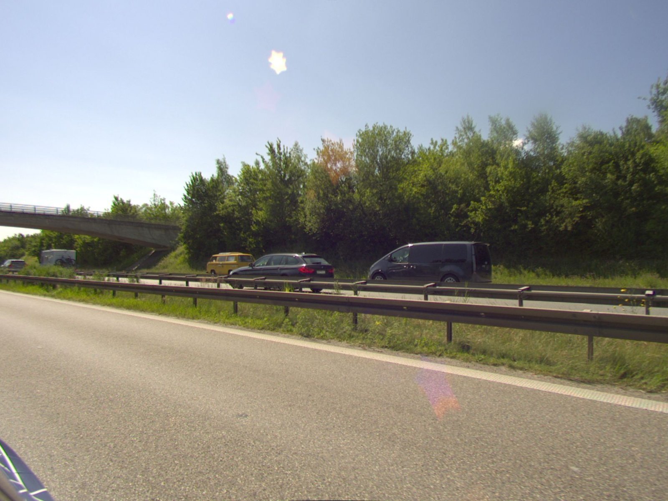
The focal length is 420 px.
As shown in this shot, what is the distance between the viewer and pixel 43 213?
5487cm

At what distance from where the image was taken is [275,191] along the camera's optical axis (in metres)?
47.6

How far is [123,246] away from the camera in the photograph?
72.4 m

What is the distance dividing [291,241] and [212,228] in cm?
1258

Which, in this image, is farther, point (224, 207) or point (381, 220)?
point (224, 207)

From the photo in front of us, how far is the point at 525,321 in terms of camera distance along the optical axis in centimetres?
563

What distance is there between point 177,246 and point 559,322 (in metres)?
69.4

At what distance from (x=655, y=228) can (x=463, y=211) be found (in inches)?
455

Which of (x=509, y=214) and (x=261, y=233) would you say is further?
(x=261, y=233)

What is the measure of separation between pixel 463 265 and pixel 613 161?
1722 centimetres

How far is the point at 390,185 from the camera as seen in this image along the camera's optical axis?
33.7 m

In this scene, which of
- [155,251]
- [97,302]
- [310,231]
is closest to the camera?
[97,302]

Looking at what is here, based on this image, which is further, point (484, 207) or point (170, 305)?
point (484, 207)

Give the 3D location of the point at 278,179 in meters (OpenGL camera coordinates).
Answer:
(-6.35, 7.93, -47.71)

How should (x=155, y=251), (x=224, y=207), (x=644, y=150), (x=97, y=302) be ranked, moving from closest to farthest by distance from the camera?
(x=97, y=302) < (x=644, y=150) < (x=224, y=207) < (x=155, y=251)

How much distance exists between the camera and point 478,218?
29.6 metres

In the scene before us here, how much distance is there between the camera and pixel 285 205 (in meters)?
46.8

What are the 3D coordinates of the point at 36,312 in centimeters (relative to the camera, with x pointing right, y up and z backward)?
(-904, -182, -1265)

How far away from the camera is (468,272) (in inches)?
598

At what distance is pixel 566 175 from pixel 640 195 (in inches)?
166

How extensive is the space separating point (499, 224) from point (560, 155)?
652 cm

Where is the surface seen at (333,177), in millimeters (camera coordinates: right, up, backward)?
(-73, 6140, -36154)

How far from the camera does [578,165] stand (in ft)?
83.7
